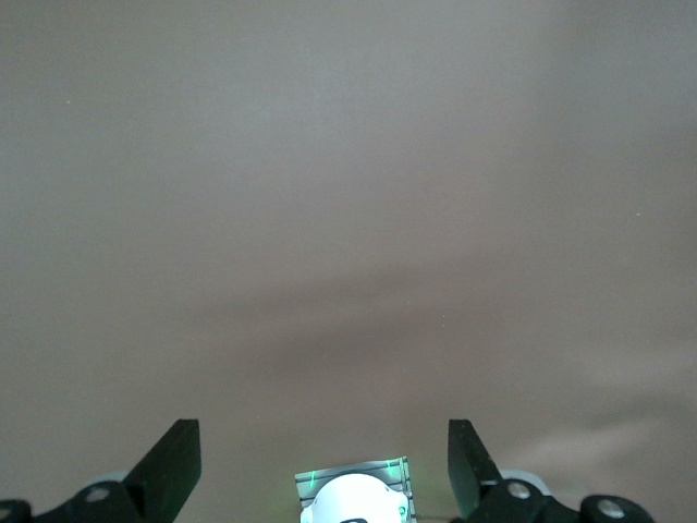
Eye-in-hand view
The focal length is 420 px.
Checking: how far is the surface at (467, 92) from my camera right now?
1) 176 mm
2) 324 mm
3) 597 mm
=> 3)
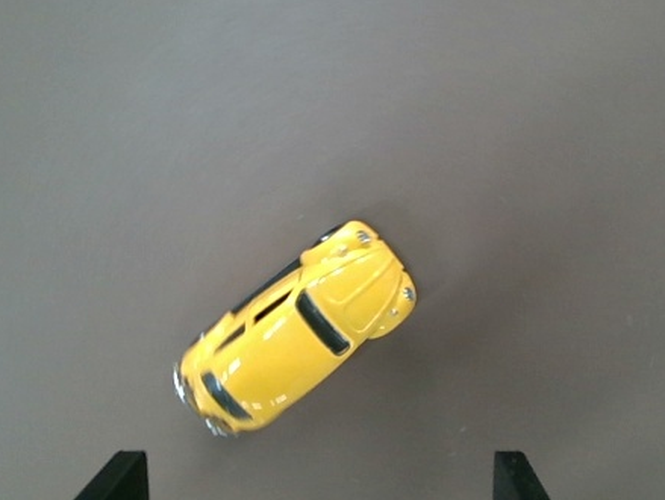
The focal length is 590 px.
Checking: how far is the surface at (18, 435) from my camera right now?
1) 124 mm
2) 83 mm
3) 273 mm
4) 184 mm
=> 3)
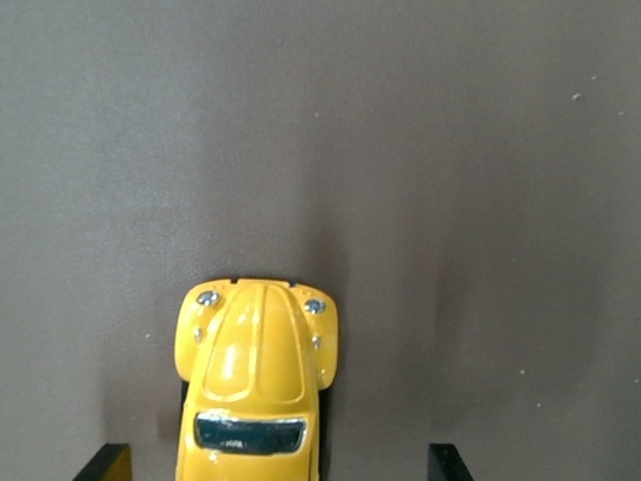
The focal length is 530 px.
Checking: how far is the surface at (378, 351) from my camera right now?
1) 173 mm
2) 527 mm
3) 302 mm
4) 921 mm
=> 1)
